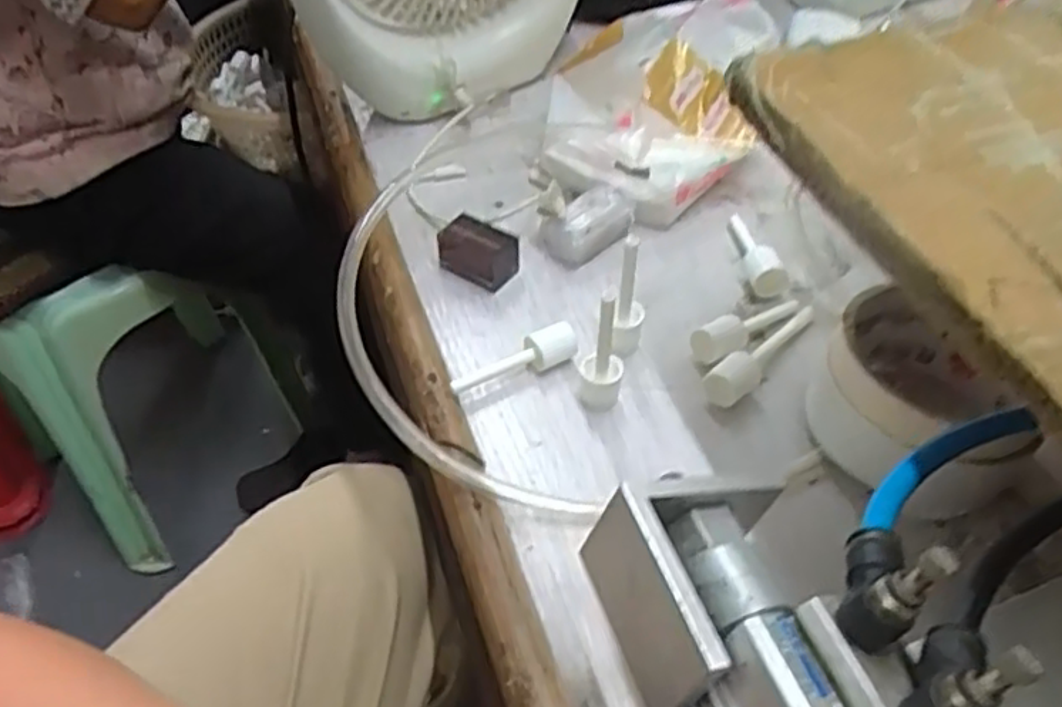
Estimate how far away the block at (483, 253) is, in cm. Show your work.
Edge pixels: (437, 233), (518, 272)
True size ≈ 4.9 cm
Size in pixels = √((518 − 437)² + (272 − 233)²) = 90 px
Focal length ≈ 840 px
Distance from the camera = focal length × true size / size in pixels = 840 × 4.9 / 90 = 45.7 cm
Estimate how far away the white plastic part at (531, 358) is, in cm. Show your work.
Edge pixels: (454, 395), (575, 334)
True size ≈ 6.5 cm
Size in pixels = √((575 − 454)² + (395 − 334)²) = 136 px
Distance from the camera = focal length × true size / size in pixels = 840 × 6.5 / 136 = 40.1 cm
